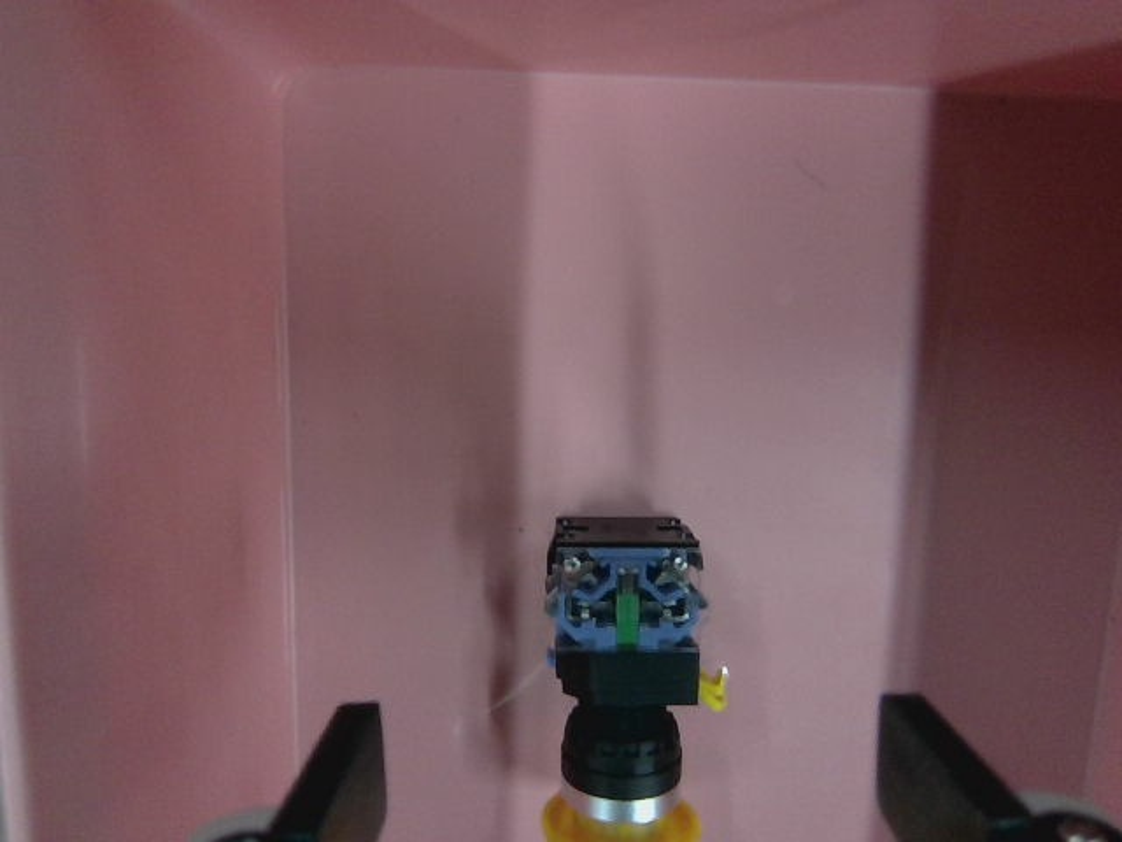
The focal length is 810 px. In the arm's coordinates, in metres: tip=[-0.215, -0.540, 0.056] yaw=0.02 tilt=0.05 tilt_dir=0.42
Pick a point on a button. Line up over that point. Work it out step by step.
Button: at (626, 677)
Spot straight below the gripper: (614, 674)
Error right in the picture ≈ 0.003 m
Error up in the picture ≈ -0.001 m
Picture right, in the arm's axes = (cos(yaw), sin(yaw)) = (cos(0.02), sin(0.02)) = (1.000, 0.020)
Picture up, in the arm's axes = (-sin(yaw), cos(yaw)) = (-0.020, 1.000)
Move = error right × picture right + error up × picture up = 0.003 × (1.000, 0.020) + (-0.001) × (-0.020, 1.000) = (0.003, -0.001) m
Goal = tip + move = (-0.215, -0.540) + (0.003, -0.001) = (-0.212, -0.541) m
Length of the move = √(0.003² + (-0.001)²) = 0.003 m
Already lined up (within 0.02 m)? 0.003 < 0.02, so yes
